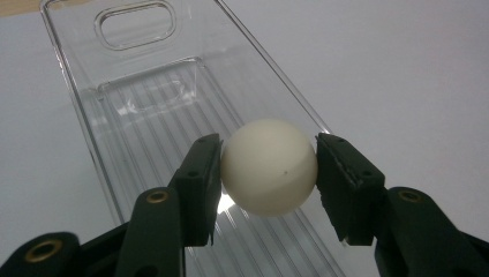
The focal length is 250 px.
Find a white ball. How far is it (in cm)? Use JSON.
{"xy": [269, 163], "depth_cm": 8.4}
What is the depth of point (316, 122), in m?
0.210
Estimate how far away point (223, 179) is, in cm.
9.5
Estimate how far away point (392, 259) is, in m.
0.064
